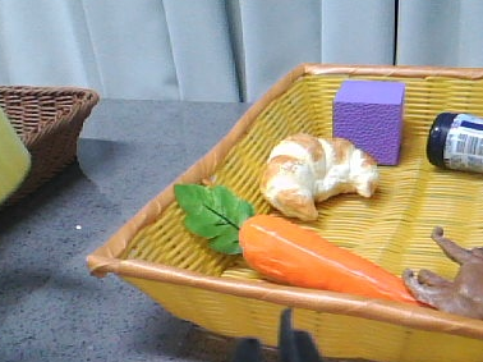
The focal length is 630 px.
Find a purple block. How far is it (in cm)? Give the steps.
Position in the image: (369, 118)
Endpoints: (334, 120), (403, 123)
Apparent span = sqrt((403 - 334)^2 + (123 - 120)^2) = 69 px
Physical span: about 6.1 cm
Depth = focal length * physical span / apparent span = 630 * 6.1 / 69 = 55.7 cm
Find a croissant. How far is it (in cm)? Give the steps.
Position in the image: (313, 169)
Endpoints: (265, 172), (375, 186)
Apparent span = sqrt((375 - 265)^2 + (186 - 172)^2) = 111 px
Physical span: about 9.3 cm
Depth = focal length * physical span / apparent span = 630 * 9.3 / 111 = 52.8 cm
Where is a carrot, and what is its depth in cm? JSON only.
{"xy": [306, 255], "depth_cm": 40.3}
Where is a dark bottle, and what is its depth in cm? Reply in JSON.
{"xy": [479, 143], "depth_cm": 52.5}
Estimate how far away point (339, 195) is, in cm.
54.7
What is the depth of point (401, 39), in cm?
72.0
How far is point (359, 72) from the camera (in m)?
0.632
